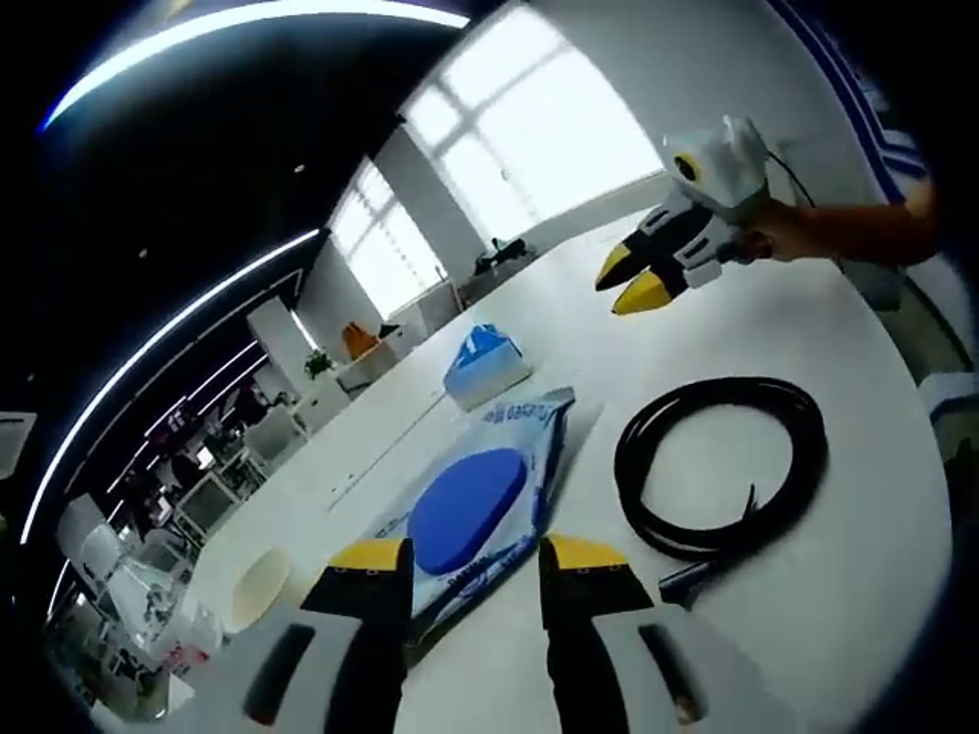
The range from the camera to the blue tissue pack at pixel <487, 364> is 40 centimeters.
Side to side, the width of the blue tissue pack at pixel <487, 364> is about 10 centimeters.
